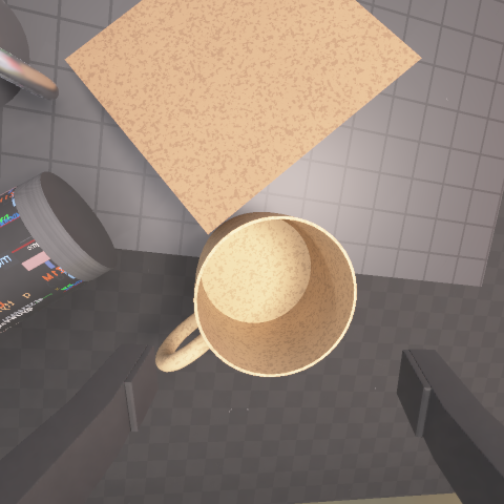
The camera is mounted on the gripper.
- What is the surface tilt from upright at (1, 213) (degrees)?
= 51
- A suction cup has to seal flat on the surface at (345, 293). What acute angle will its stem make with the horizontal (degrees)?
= 0
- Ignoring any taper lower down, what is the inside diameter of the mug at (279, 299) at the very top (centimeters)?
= 8.8
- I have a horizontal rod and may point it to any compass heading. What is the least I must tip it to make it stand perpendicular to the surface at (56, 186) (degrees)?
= 0
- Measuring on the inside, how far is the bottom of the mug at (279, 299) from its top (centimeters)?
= 7.6
